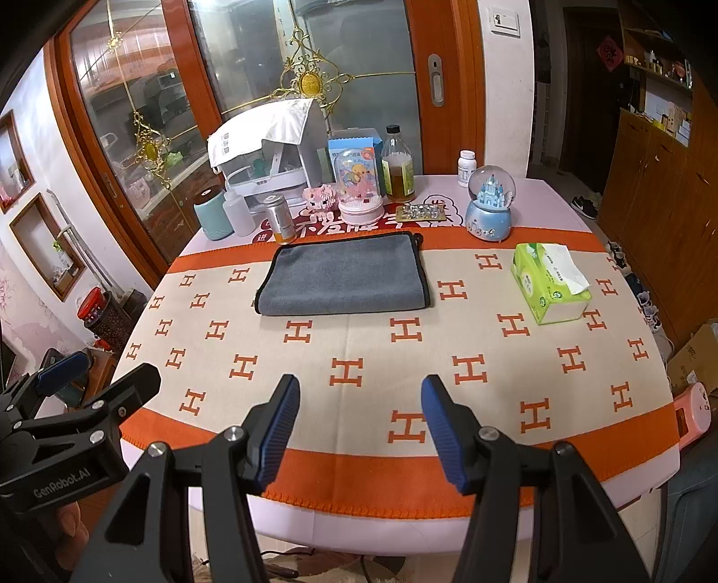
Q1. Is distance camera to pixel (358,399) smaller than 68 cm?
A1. yes

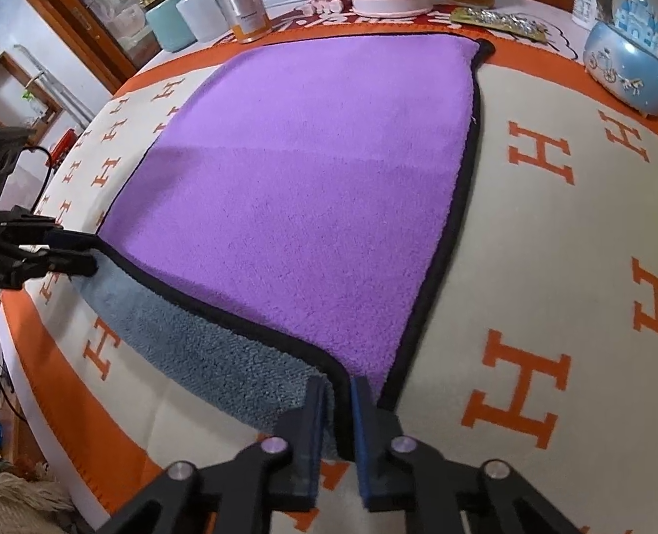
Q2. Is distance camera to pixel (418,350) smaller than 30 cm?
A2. yes

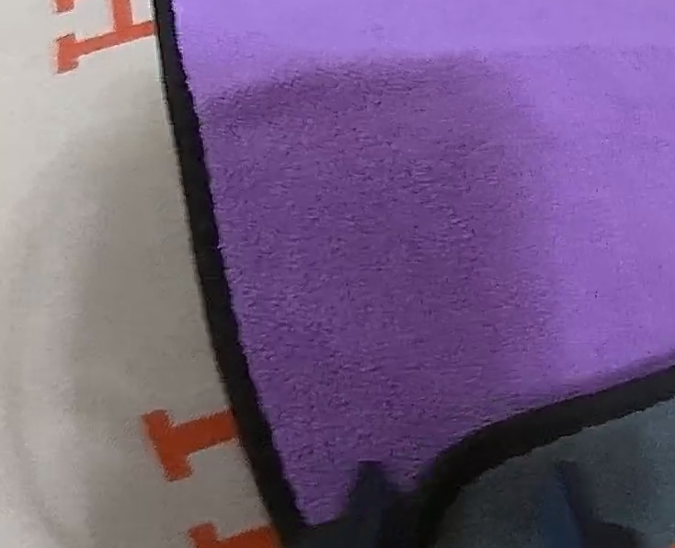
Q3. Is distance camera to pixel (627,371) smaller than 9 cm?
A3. no

